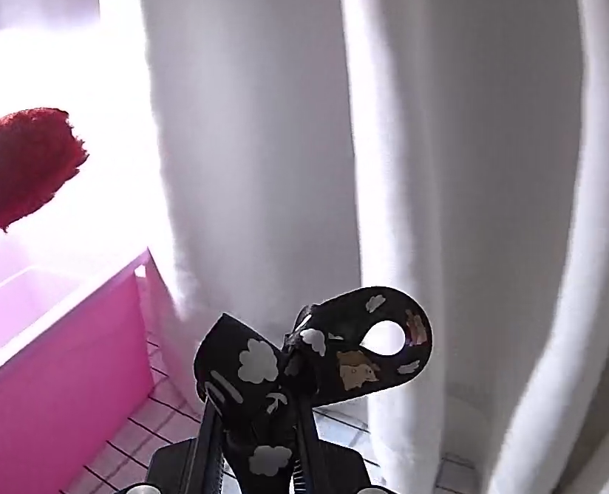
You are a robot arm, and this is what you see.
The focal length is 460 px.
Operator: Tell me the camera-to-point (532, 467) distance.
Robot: 0.262 metres
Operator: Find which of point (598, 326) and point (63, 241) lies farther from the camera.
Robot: point (63, 241)
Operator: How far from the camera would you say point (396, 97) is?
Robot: 0.220 metres
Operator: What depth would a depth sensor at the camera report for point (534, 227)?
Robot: 0.252 metres
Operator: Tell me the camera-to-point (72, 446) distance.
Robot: 0.363 metres
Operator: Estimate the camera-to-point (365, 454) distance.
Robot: 0.411 metres
